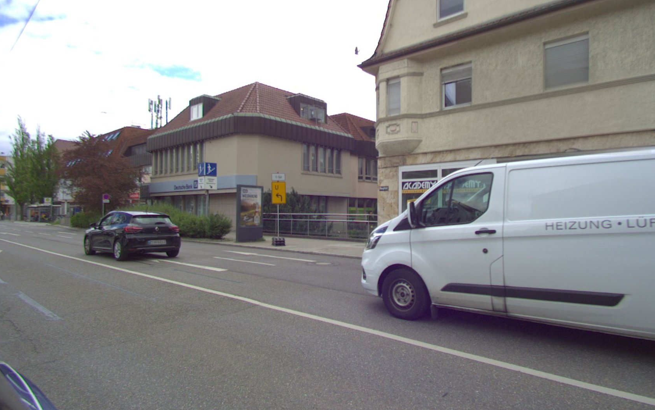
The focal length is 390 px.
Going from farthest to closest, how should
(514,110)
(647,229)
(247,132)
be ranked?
(247,132), (514,110), (647,229)

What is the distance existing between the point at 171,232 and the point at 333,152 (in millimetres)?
24251

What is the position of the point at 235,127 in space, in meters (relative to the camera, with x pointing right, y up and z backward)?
(-6.53, 5.36, -27.69)

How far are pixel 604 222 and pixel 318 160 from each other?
29.5 m

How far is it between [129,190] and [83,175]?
4017mm

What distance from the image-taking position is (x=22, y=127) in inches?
2827

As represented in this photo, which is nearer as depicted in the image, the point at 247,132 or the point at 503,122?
the point at 503,122

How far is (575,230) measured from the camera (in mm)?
3649

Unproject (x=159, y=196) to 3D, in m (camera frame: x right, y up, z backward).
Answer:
(-15.33, 0.76, -36.08)

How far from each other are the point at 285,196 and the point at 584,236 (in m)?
13.5

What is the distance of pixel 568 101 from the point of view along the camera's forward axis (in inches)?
432

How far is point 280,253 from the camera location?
14.6m

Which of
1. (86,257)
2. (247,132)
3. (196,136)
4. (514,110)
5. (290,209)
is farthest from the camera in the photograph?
(196,136)

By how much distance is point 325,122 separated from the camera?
113 feet

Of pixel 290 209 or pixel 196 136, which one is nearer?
pixel 290 209

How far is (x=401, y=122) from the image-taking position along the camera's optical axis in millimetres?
14447

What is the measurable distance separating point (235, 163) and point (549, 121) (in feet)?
69.9

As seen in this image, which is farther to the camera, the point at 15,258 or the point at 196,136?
the point at 196,136

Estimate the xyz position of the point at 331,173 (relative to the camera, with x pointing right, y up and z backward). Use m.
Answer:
(0.33, 2.70, -34.42)

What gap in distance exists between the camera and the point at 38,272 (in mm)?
9629

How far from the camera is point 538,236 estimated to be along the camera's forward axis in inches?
152

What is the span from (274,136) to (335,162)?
783 centimetres

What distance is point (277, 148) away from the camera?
96.2 feet
